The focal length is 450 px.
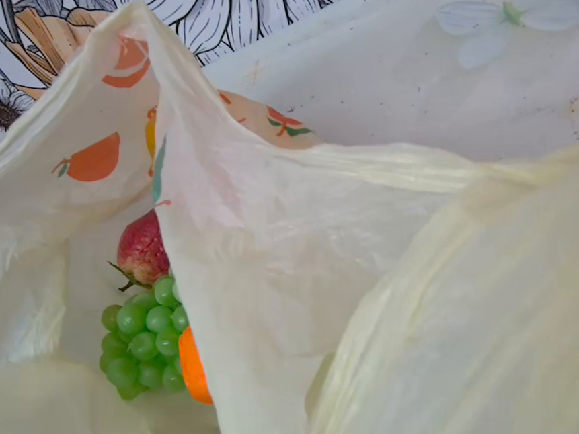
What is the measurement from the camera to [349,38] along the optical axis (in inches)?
17.51

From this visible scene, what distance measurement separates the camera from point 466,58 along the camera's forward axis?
351 millimetres

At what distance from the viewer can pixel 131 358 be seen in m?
0.307

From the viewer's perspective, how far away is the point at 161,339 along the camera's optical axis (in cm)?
29.8

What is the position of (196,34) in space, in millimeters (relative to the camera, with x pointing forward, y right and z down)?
(548, -100, -184)

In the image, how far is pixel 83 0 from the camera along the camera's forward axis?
53.7 cm

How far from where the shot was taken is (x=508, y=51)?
0.331 m

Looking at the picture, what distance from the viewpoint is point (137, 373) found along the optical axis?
0.305 meters

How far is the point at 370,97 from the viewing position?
387 millimetres

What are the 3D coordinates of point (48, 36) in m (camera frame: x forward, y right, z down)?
(0.576, -0.270, -0.186)

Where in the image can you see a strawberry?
(142, 252)
